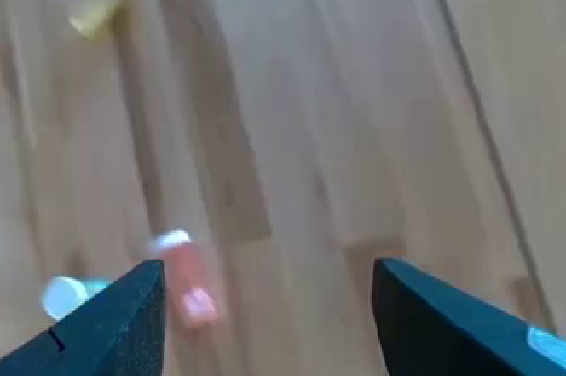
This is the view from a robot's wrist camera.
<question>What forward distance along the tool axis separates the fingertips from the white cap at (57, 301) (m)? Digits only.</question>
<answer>0.207</answer>
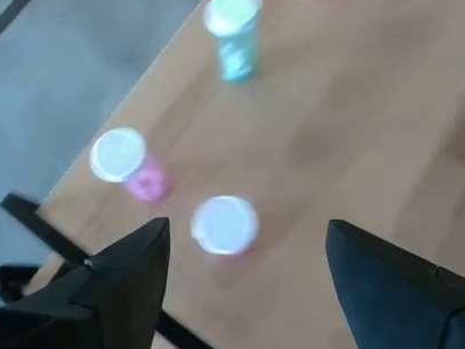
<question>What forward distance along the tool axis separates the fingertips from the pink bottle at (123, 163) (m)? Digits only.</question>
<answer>0.073</answer>
